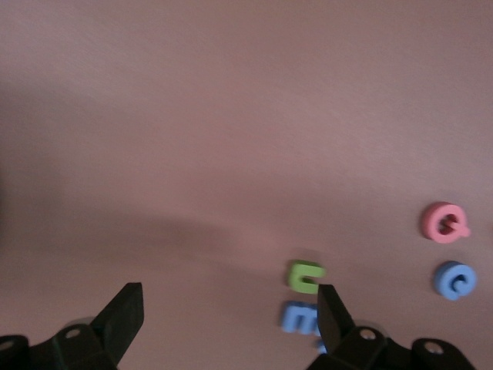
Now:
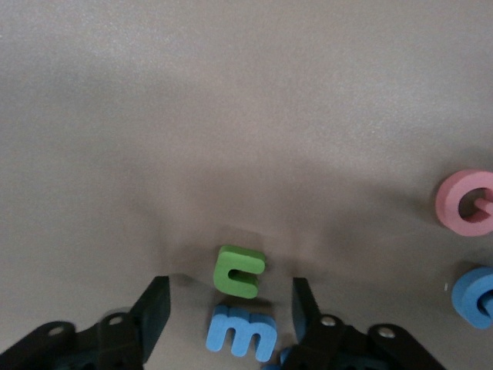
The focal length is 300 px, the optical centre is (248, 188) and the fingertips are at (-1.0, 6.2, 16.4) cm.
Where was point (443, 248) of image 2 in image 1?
[427, 250]
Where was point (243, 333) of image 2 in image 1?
[308, 318]
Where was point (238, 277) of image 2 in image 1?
[306, 280]
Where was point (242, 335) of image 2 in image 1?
[307, 319]
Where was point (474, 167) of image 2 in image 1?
[447, 202]
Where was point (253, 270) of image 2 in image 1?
[317, 275]
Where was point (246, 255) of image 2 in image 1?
[311, 266]
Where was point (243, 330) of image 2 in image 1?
[308, 316]
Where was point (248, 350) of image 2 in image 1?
[310, 329]
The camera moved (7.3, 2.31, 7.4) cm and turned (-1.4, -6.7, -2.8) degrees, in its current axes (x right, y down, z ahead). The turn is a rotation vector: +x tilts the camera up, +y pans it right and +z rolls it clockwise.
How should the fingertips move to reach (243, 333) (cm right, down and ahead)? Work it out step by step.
In image 1: (308, 318)
Lens distortion: small
With the camera's turn undone = (308, 318) rotated by (1.4, 6.7, 2.8) degrees = (338, 317)
Parallax in x = 338 - 243 = 95 px
Pixels from centre = 338 - 248 = 90 px
Depth = (focal length * move right - pixels from centre * move ahead) / parallax = (300 * 7.3 - 90 * 7.4) / 95 = (2190 - 666) / 95 = 1524 / 95 = 16.0 cm
Right of the camera = (x - centre x) * depth / focal length = (243 - 248) * 16.0 / 300 = -0.3 cm
Down from the camera = (y - centre y) * depth / focal length = (333 - 188) * 16.0 / 300 = 7.7 cm
Offset = (right, down, depth) - fingertips = (-0.3, 7.7, 16.0) - (-1.0, 6.2, 16.4) = (0.7, 1.5, -0.4) cm
Between the fingers? maybe
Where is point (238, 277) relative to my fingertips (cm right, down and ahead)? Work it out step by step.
In image 1: (306, 280)
Lens distortion: small
With the camera's turn undone = (306, 280) rotated by (1.4, 6.7, 2.8) degrees = (338, 278)
Parallax in x = 338 - 238 = 100 px
Pixels from centre = 338 - 248 = 90 px
Depth = (focal length * move right - pixels from centre * move ahead) / parallax = (300 * 7.3 - 90 * 7.4) / 100 = (2190 - 666) / 100 = 1524 / 100 = 15.2 cm
Right of the camera = (x - centre x) * depth / focal length = (238 - 248) * 15.2 / 300 = -0.5 cm
Down from the camera = (y - centre y) * depth / focal length = (277 - 188) * 15.2 / 300 = 4.5 cm
Offset = (right, down, depth) - fingertips = (-0.5, 4.5, 15.2) - (-1.0, 6.2, 16.4) = (0.5, -1.7, -1.2) cm
Between the fingers? maybe
